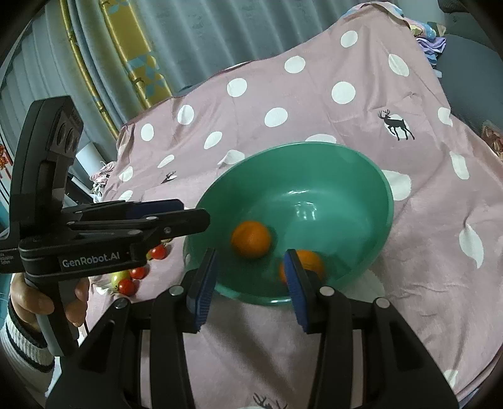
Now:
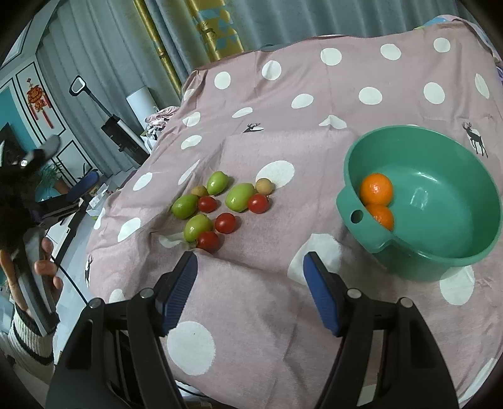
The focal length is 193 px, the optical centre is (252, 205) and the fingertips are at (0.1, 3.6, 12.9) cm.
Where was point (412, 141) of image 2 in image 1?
[288, 160]
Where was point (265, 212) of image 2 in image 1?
[165, 257]
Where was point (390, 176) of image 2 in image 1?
[274, 202]
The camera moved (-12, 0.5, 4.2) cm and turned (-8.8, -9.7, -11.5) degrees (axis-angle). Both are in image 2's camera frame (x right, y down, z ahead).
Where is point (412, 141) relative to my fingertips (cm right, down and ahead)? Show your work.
In image 1: (288, 160)
Lens distortion: too large to triangulate
Estimated depth ≈ 19.0 cm
Right of the camera ≈ 22.4 cm
Down from the camera ≈ -9.0 cm
From the fingertips = (right, down, depth) - fingertips = (22.4, -9.0, 19.0) - (0.1, 3.6, 12.9) = (22.3, -12.6, 6.1) cm
Between the fingers? no
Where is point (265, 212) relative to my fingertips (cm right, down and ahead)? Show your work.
In image 1: (165, 257)
Lens distortion: too large to triangulate
Estimated depth ≈ 27.5 cm
Right of the camera = (x - centre x) * depth / focal length = (265 - 252) * 27.5 / 193 = 1.9 cm
Down from the camera = (y - centre y) * depth / focal length = (212 - 205) * 27.5 / 193 = 1.0 cm
From the fingertips = (right, down, depth) - fingertips = (1.9, 1.0, 27.5) - (0.1, 3.6, 12.9) = (1.8, -2.6, 14.6) cm
Between the fingers? no
